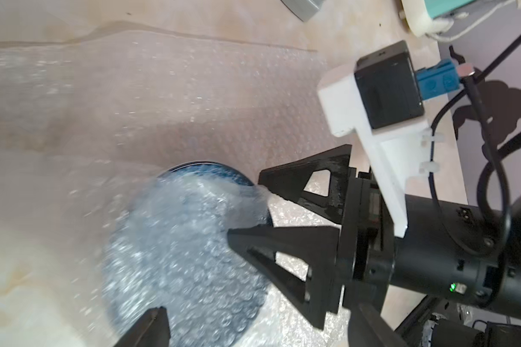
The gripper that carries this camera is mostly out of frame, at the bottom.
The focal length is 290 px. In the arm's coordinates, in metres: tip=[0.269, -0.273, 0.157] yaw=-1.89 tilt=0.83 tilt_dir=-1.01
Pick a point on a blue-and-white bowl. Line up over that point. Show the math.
Blue-and-white bowl: at (188, 271)
Where the gripper would land: (168, 274)
Error right in the picture ≈ 0.012 m
Error up in the picture ≈ 0.000 m
Picture right, in the arm's axes = (cos(yaw), sin(yaw)) = (cos(-1.89), sin(-1.89)) = (-0.314, -0.949)
Picture up, in the arm's axes = (-sin(yaw), cos(yaw)) = (0.949, -0.314)
Move = error right * picture right + error up * picture up = 0.012 * (-0.314, -0.949) + 0.000 * (0.949, -0.314) = (-0.004, -0.011) m
Goal = tip + move = (0.269, -0.273) + (-0.004, -0.011) = (0.265, -0.284) m
Length of the move = sqrt((-0.004)^2 + (-0.011)^2) = 0.012 m
Lined up before moving (within 0.02 m)? 0.012 < 0.02, so yes
